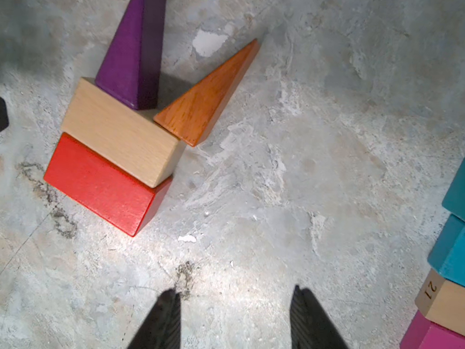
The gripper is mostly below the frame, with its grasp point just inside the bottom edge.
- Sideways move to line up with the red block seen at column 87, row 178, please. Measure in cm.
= left 7.7
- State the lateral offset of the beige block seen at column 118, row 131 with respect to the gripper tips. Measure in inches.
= left 2.3
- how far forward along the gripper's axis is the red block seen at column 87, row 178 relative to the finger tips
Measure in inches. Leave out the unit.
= 3.2
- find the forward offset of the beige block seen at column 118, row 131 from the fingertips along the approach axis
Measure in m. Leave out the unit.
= 0.088
